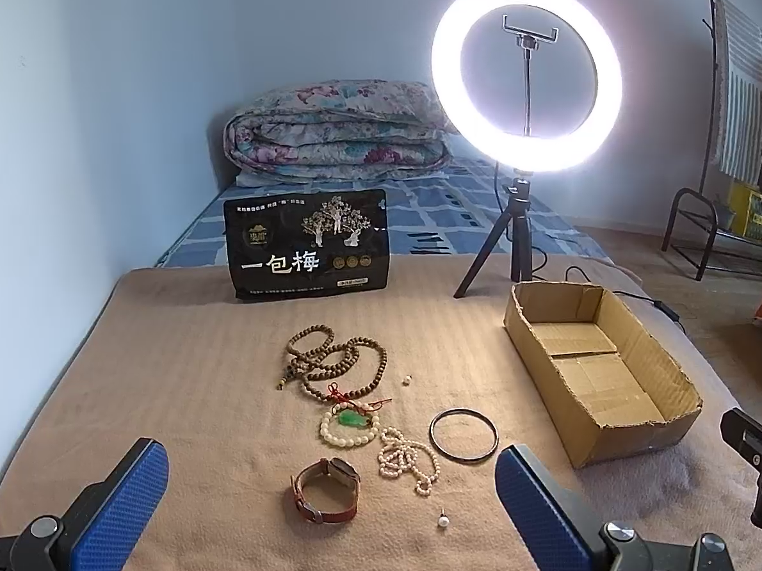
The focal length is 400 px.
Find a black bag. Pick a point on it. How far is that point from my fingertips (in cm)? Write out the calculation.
Where the fingertips would meet: pixel (327, 435), depth ≈ 13.1 cm
Black bag: pixel (307, 245), depth ≈ 55.6 cm
Forward = object depth - fingertip depth = 55.6 - 13.1 = 42.5 cm
Right of the fingertips ≈ -2.9 cm
Down from the fingertips ≈ -16.0 cm
Distance = √(forward² + right² + down²) = √(42.5² + (-2.9)² + (-16.0)²) = 45.5 cm
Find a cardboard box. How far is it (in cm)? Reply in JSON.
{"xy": [639, 434], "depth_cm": 26.9}
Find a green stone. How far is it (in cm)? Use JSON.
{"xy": [349, 418], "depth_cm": 39.4}
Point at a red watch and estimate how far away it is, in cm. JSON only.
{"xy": [326, 491], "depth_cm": 32.5}
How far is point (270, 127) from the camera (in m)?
1.063
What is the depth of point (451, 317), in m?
0.530
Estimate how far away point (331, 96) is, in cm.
101.7
